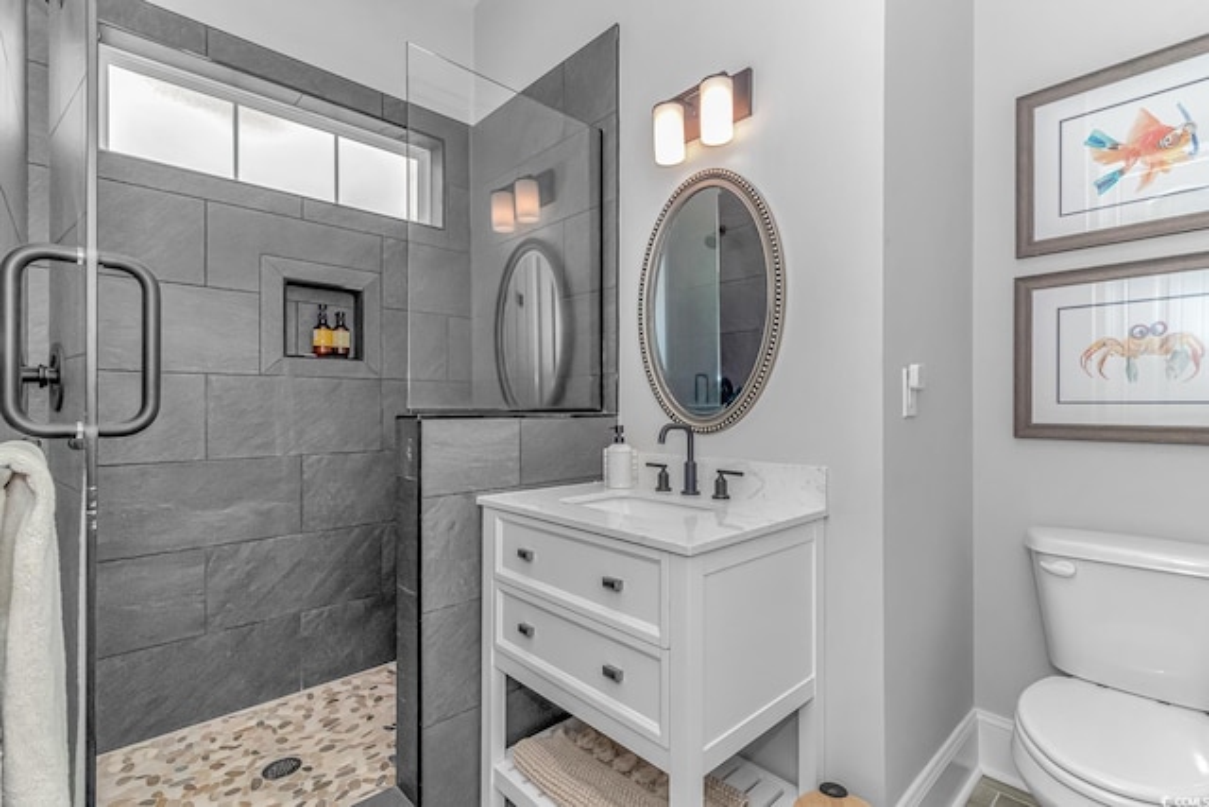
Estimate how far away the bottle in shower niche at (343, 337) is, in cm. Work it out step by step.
Edge pixels: (341, 310), (343, 358)
True size ≈ 20.3 cm
Size in pixels = √((343 - 341)² + (358 - 310)²) = 48 px
Focal length ≈ 590 px
Depth = focal length × true size / size in pixels = 590 × 20.3 / 48 = 249.5 cm
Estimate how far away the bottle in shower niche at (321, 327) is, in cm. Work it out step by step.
Edge pixels: (322, 303), (322, 357)
True size ≈ 22.1 cm
Size in pixels = 357 - 303 = 54 px
Depth = focal length × true size / size in pixels = 590 × 22.1 / 54 = 241.5 cm
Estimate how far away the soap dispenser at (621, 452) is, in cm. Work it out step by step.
Edge pixels: (619, 424), (619, 489)
True size ≈ 22.2 cm
Size in pixels = 489 - 424 = 65 px
Depth = focal length × true size / size in pixels = 590 × 22.2 / 65 = 201.5 cm
